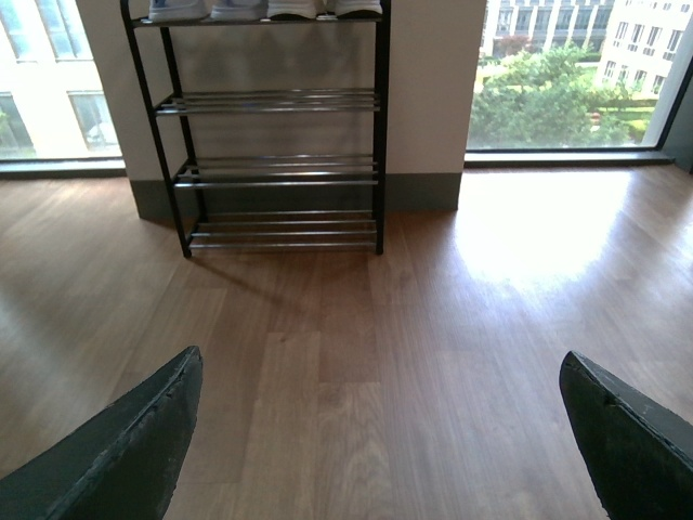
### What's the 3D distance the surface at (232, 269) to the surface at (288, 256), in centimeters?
14.2 centimeters

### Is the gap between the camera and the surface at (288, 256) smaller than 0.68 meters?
no

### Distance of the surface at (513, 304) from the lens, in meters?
0.916 meters

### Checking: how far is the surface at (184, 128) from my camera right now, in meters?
1.107 meters

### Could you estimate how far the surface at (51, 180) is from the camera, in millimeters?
1503 millimeters

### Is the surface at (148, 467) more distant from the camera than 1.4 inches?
yes

